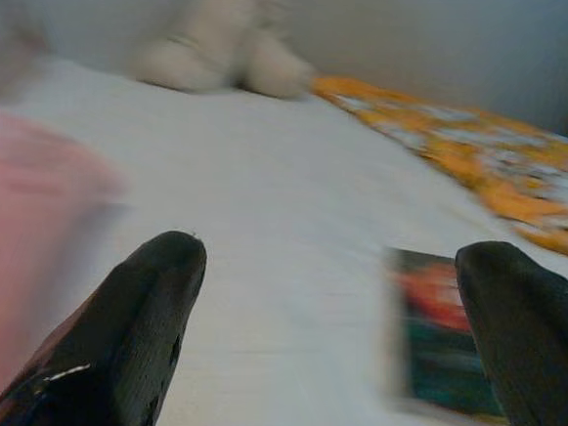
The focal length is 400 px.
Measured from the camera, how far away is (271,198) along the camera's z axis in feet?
1.746

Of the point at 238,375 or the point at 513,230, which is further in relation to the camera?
the point at 513,230

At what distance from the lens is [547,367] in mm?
65

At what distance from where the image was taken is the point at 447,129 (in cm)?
103.9

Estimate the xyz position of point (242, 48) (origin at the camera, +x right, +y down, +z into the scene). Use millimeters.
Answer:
(-105, -424, 1035)

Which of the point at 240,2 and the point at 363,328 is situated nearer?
the point at 363,328

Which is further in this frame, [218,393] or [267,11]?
[267,11]

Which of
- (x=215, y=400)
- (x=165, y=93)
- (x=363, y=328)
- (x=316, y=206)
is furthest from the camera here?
(x=165, y=93)

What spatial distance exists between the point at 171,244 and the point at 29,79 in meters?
0.970

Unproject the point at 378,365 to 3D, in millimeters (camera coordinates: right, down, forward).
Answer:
(71, 115, 294)

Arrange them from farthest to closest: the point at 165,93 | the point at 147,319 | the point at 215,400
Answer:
1. the point at 165,93
2. the point at 215,400
3. the point at 147,319

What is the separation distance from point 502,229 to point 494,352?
55.0 cm

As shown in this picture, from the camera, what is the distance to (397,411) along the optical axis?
26.0cm

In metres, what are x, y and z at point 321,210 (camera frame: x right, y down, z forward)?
(0.049, -0.003, 0.523)

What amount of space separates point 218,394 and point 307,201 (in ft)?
1.069

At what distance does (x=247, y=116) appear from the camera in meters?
0.866

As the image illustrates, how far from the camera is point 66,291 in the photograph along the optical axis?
305 millimetres

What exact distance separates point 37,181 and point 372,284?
0.957 ft

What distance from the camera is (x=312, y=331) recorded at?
31.6cm

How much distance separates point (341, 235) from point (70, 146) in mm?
292

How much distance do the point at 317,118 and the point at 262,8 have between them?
342mm

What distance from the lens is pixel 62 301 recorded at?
0.295m

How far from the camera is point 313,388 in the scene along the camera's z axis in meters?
0.266
